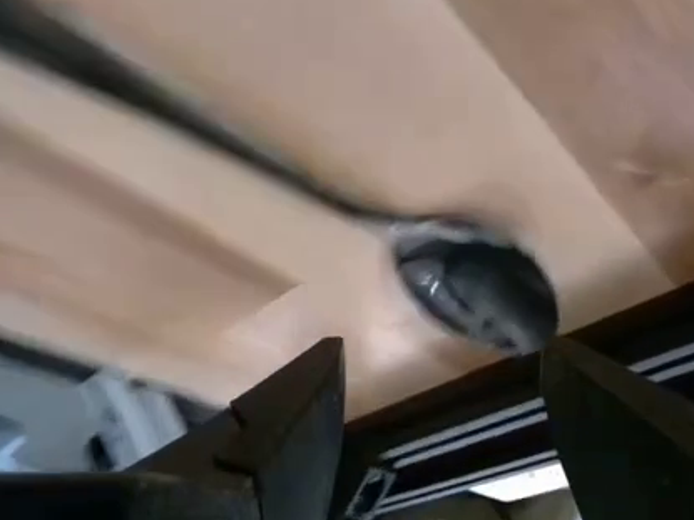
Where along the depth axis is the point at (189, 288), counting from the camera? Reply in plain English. The camera sees the point at (189, 288) at a depth of 0.179 metres.
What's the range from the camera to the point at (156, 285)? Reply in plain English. The z-distance from the camera to the point at (156, 285) is 0.178 metres.
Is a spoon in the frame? Yep
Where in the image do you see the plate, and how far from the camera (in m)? I can't spot any plate.
